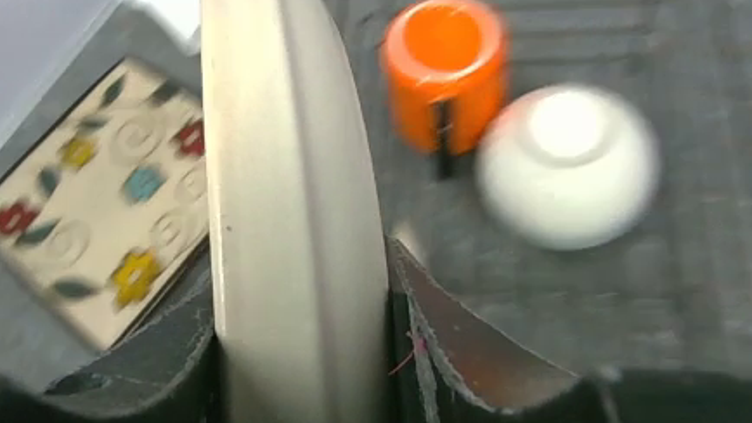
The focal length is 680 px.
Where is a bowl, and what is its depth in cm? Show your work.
Pixel: (569, 156)
Edge pixels: (568, 84), (568, 248)
Span in the image = 248 - 84 = 164 px
True span ≈ 10.9 cm
Distance = focal length × true span / span in the image = 680 × 10.9 / 164 = 45.2 cm
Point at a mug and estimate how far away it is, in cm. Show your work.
Pixel: (442, 56)
Edge pixels: (390, 97), (505, 74)
Span in the image = √((505 - 390)² + (97 - 74)²) = 117 px
True span ≈ 8.1 cm
Distance = focal length × true span / span in the image = 680 × 8.1 / 117 = 47.1 cm
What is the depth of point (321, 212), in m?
0.102
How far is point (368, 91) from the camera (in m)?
0.590
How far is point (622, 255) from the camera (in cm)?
47.3
